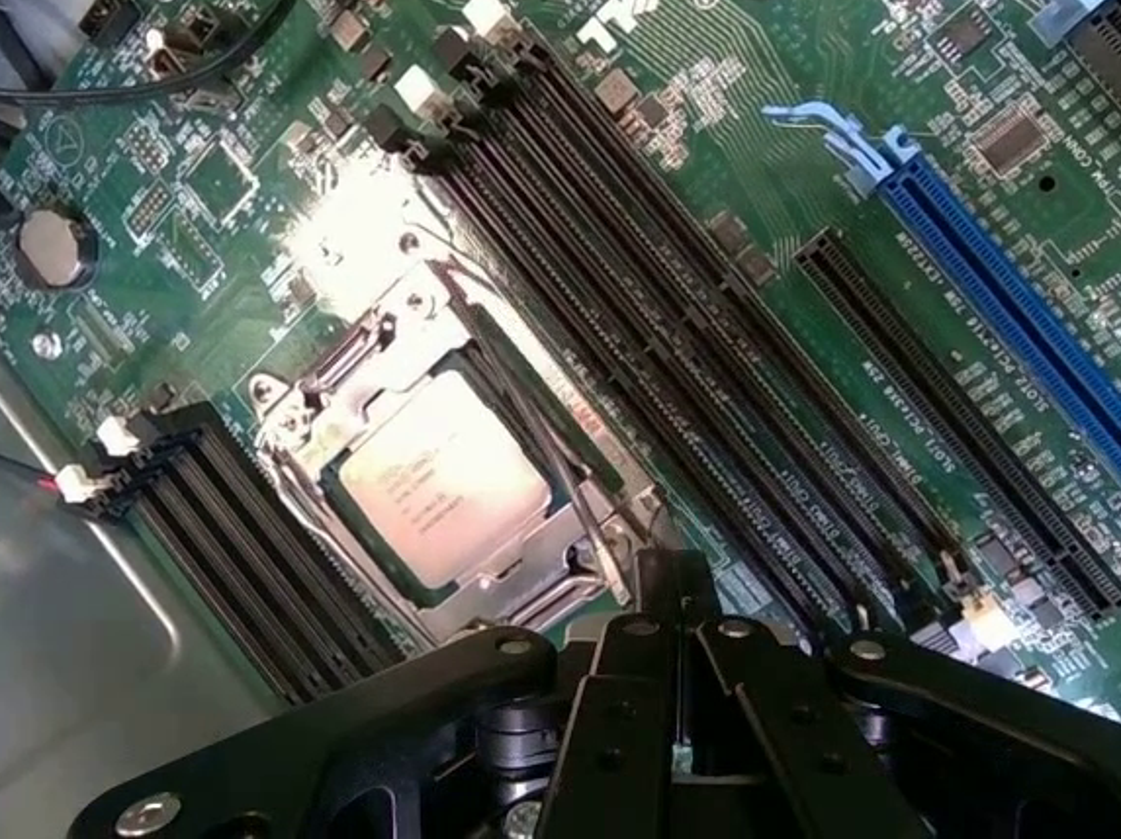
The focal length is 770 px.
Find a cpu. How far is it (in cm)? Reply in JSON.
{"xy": [443, 482], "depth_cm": 17.6}
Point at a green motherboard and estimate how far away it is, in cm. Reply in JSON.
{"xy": [763, 75], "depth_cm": 15.2}
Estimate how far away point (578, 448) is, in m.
0.171
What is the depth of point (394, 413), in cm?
17.8
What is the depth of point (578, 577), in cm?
17.4
